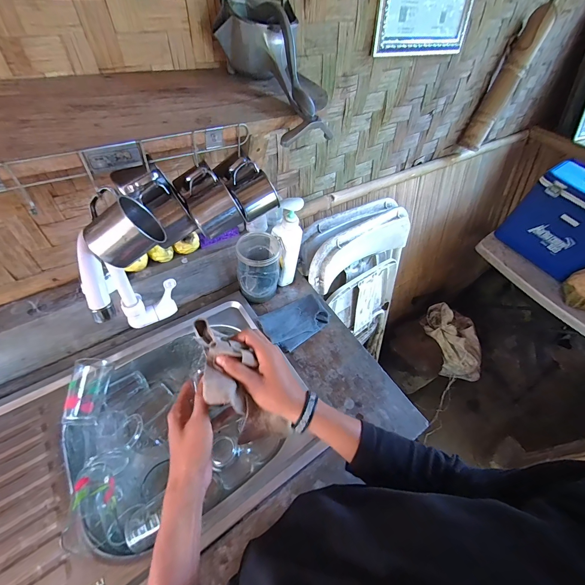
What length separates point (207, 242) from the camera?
0.671 m

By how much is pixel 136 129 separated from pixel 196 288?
397 millimetres

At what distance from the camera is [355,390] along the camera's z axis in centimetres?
61.9

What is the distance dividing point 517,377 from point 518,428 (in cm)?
27.1

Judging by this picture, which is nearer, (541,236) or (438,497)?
(438,497)

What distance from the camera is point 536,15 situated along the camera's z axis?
0.888 meters

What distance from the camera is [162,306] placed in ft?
1.955

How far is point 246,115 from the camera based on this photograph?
42.3cm

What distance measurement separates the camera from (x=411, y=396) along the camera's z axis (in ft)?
4.925

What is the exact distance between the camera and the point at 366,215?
912 millimetres

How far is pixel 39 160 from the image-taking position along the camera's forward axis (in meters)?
0.316

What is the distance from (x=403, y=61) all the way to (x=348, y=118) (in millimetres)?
204

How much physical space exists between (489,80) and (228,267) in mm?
1137

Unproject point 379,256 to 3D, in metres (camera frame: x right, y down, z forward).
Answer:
(0.336, -0.139, 1.116)

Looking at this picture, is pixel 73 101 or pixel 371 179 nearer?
pixel 73 101

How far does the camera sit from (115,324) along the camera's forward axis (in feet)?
2.108

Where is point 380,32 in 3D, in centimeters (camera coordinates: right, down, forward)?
(20.1, -59.7, 65.1)

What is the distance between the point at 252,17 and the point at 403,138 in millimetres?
639

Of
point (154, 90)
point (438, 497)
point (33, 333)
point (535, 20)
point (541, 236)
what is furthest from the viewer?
point (541, 236)

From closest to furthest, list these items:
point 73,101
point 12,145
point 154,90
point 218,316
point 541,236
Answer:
point 12,145 < point 73,101 < point 154,90 < point 218,316 < point 541,236

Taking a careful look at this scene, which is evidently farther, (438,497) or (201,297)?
(201,297)

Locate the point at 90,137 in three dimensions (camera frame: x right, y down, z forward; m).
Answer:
(-0.235, -0.181, 0.341)

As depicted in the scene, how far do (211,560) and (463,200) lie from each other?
1.532 m
